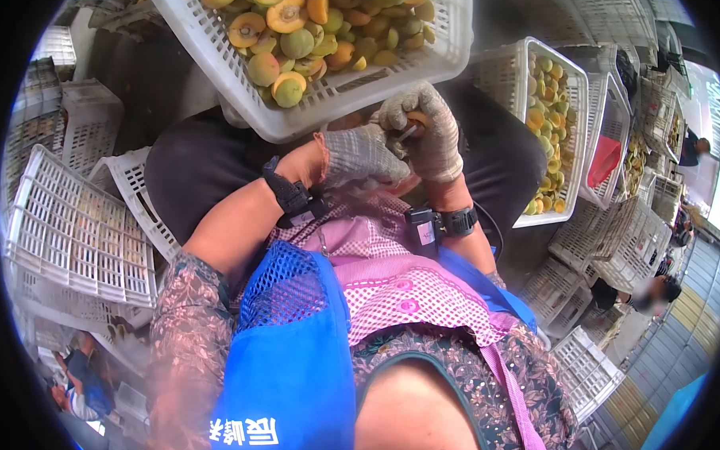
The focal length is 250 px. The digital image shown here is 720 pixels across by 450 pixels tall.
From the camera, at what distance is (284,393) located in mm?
134

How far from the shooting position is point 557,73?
0.44 metres

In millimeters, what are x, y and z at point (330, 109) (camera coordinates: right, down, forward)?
(-45, -172, 336)

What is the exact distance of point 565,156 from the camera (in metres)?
0.57

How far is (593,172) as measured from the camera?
0.55m

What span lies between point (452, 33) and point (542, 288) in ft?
4.34

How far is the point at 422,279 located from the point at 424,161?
0.476 ft

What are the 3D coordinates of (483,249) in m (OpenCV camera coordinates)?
(0.171, 0.036, 0.308)

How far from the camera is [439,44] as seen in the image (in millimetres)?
330

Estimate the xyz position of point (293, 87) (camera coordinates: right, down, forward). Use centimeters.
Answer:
(-10.4, -20.9, 32.1)

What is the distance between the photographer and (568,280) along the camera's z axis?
90.5cm

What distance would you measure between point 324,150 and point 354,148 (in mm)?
32

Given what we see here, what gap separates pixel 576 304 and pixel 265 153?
5.291ft

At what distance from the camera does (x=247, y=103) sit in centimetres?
27.8

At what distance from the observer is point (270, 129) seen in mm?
316

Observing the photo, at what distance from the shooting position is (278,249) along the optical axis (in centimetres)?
24.7
